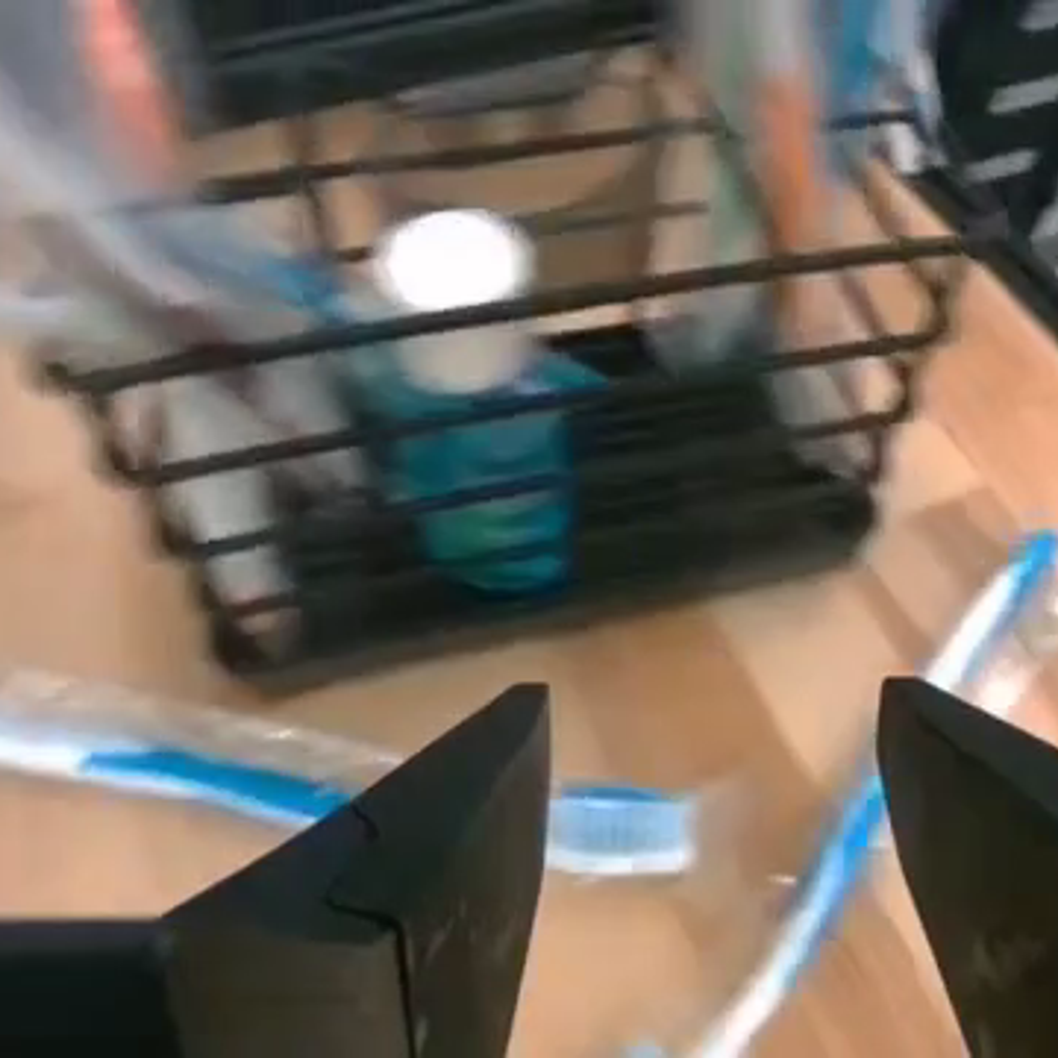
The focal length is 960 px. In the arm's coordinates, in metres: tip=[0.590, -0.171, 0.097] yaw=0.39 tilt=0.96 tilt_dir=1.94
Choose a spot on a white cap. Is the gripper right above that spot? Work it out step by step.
White cap: pixel (462, 383)
Where the gripper would land: (679, 922)
Error right in the picture ≈ -0.039 m
Error up in the picture ≈ 0.064 m
Picture right, in the arm's axes = (cos(yaw), sin(yaw)) = (cos(0.39), sin(0.39)) = (0.925, 0.380)
Picture up, in the arm's axes = (-sin(yaw), cos(yaw)) = (-0.380, 0.925)
Move = error right × picture right + error up × picture up = -0.039 × (0.925, 0.380) + 0.064 × (-0.380, 0.925) = (-0.060, 0.044) m
Goal = tip + move = (0.590, -0.171) + (-0.060, 0.044) = (0.530, -0.127) m
Length of the move = √((-0.060)² + 0.044²) = 0.074 m
Lined up (within 0.02 m)? 0.074 ≥ 0.02, so no
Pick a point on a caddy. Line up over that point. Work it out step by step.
Caddy: pixel (571, 530)
Where the gripper would land: (679, 922)
Error right in the picture ≈ -0.024 m
Error up in the picture ≈ 0.078 m
Picture right, in the arm's axes = (cos(yaw), sin(yaw)) = (cos(0.39), sin(0.39)) = (0.925, 0.380)
Picture up, in the arm's axes = (-sin(yaw), cos(yaw)) = (-0.380, 0.925)
Move = error right × picture right + error up × picture up = -0.024 × (0.925, 0.380) + 0.078 × (-0.380, 0.925) = (-0.052, 0.063) m
Goal = tip + move = (0.590, -0.171) + (-0.052, 0.063) = (0.538, -0.108) m
Length of the move = √((-0.052)² + 0.063²) = 0.082 m
Already lined up (within 0.02 m)? 0.082 ≥ 0.02, so no
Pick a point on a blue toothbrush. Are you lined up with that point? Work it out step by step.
Blue toothbrush: pixel (221, 771)
Where the gripper would land: (679, 922)
Error right in the picture ≈ -0.098 m
Error up in the picture ≈ 0.028 m
Picture right, in the arm's axes = (cos(yaw), sin(yaw)) = (cos(0.39), sin(0.39)) = (0.925, 0.380)
Picture up, in the arm's axes = (-sin(yaw), cos(yaw)) = (-0.380, 0.925)
Move = error right × picture right + error up × picture up = -0.098 × (0.925, 0.380) + 0.028 × (-0.380, 0.925) = (-0.101, -0.011) m
Goal = tip + move = (0.590, -0.171) + (-0.101, -0.011) = (0.489, -0.182) m
Length of the move = √((-0.101)² + (-0.011)²) = 0.102 m
Lined up (within 0.02 m)? 0.102 ≥ 0.02, so no
